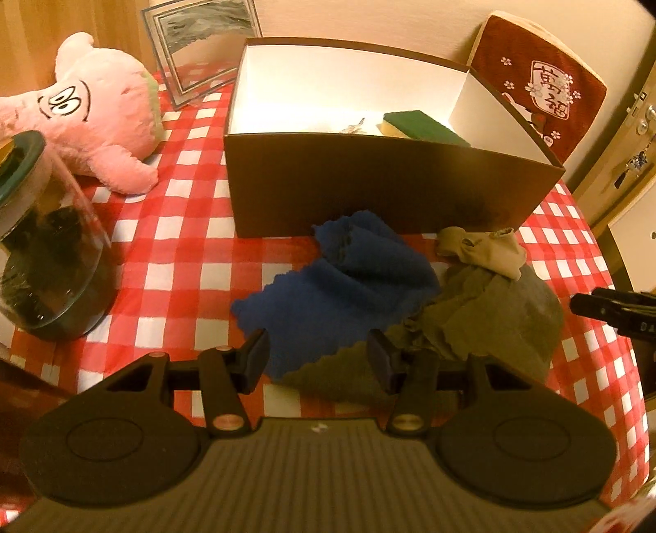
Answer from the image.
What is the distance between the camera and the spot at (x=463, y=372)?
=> The depth of the spot at (x=463, y=372) is 87 mm.
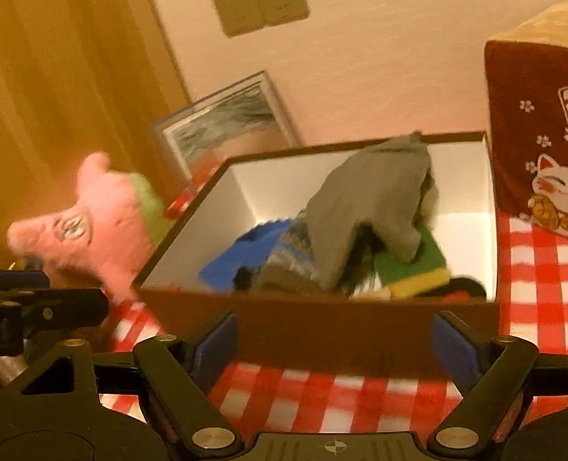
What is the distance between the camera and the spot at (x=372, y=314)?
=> The depth of the spot at (x=372, y=314) is 293 mm.
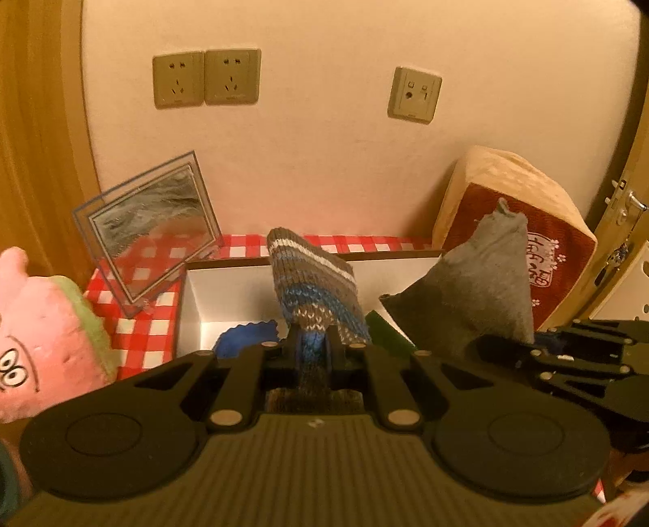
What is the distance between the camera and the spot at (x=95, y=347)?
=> The depth of the spot at (x=95, y=347) is 248 mm.
